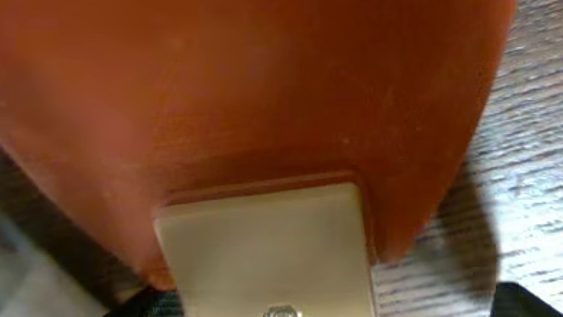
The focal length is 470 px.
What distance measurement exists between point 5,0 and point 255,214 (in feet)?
0.168

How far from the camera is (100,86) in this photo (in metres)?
0.078

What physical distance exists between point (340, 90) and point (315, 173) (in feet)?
0.050

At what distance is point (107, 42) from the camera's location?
0.075 metres

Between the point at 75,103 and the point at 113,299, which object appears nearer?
the point at 75,103

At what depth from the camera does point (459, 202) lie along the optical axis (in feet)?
0.294

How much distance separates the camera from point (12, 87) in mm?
81

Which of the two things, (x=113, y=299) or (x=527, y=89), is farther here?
(x=113, y=299)

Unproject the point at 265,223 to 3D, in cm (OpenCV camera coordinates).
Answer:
(-0.2, 1.0, 7.7)

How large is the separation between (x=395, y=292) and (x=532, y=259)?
3.0 cm

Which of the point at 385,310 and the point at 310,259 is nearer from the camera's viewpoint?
the point at 310,259

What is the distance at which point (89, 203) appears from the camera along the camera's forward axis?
0.088 meters

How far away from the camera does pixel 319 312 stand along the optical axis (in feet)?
0.269

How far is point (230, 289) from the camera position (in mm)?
82

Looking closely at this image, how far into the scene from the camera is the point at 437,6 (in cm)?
6.8

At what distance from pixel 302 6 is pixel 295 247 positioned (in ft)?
0.127

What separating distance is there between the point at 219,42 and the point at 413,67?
0.031 metres

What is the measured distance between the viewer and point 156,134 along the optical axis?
8.0 centimetres

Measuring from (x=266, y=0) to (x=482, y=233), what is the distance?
6.3 centimetres

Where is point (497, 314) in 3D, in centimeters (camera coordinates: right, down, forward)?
(4.3, 3.1, 8.9)

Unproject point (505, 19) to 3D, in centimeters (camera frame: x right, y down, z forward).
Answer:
(3.7, -2.3, 7.2)
